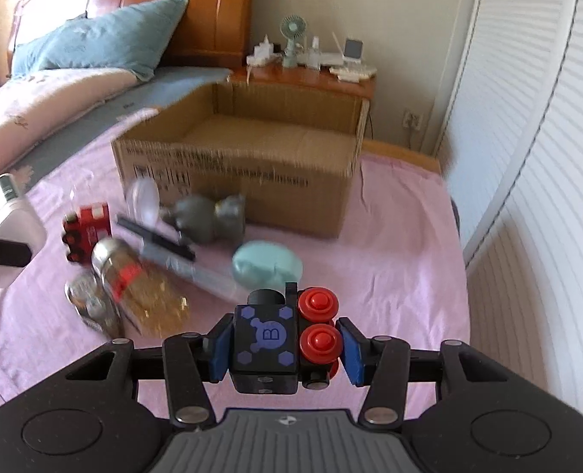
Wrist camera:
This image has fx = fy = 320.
The estimated depth of the spot at <311, 229> from the camera is 305mm.
Seen from the camera, the spot at <448, 348> lies at a depth of 84mm.
Of the two, the spot at <273, 68> and the spot at <30, 177>, the farther is the spot at <273, 68>.
The spot at <235, 37> sits 1014mm from the camera.
Looking through the camera, the spot at <334, 96> is about 444mm away.
